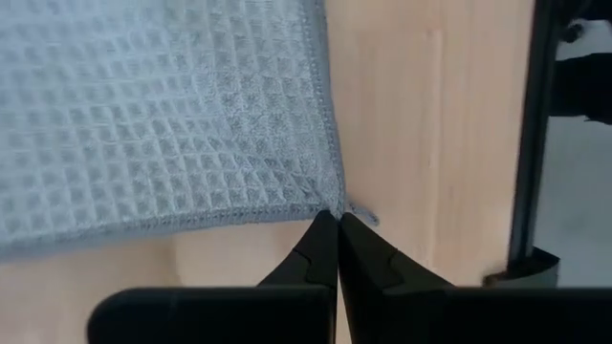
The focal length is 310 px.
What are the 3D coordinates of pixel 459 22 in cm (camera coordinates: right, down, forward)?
(7.6, -7.7, 15.5)

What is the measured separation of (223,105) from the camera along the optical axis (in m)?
0.11

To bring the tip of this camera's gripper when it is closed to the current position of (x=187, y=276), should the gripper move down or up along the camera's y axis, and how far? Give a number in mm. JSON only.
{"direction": "down", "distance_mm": 26}

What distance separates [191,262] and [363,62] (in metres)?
0.12

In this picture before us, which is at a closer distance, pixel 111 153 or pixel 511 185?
pixel 111 153

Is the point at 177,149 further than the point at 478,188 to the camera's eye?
No

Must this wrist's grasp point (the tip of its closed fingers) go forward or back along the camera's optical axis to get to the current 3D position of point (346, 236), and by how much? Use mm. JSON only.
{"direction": "back", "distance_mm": 25}

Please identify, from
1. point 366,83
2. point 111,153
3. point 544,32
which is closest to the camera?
point 111,153

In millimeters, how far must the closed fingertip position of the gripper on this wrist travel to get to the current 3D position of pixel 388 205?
66

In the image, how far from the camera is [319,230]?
8.9 centimetres

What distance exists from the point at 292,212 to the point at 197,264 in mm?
48

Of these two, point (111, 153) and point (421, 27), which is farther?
point (421, 27)

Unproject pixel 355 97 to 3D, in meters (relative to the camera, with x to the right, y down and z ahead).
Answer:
(0.022, -0.037, 0.148)

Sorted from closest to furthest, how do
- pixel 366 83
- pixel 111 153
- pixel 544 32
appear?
pixel 111 153 < pixel 366 83 < pixel 544 32

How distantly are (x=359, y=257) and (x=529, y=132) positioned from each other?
0.17 metres

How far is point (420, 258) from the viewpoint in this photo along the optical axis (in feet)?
0.59

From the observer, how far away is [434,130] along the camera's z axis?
16.5 cm

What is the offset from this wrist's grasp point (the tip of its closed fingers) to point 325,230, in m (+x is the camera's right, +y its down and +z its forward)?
(-0.005, -0.003, -0.021)

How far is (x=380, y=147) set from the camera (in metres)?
0.16

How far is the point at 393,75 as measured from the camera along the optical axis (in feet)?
0.50

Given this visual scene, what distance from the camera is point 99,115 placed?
0.317 ft

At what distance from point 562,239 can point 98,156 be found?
0.908 ft

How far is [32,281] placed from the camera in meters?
0.12

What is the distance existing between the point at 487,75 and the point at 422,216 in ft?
0.28

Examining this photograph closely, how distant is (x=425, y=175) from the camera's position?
0.17 metres

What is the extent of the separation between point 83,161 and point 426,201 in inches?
6.22

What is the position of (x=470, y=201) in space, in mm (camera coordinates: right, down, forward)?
(97, 15, 183)
